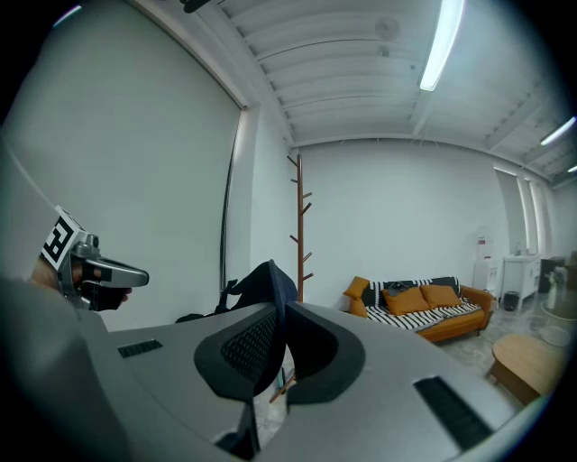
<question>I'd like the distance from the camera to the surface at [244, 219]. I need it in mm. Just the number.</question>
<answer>962</answer>
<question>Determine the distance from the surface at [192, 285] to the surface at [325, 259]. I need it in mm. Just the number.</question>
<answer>1487</answer>
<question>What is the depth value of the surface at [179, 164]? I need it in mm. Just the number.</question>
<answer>627</answer>
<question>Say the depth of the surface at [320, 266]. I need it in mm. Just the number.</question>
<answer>1746</answer>
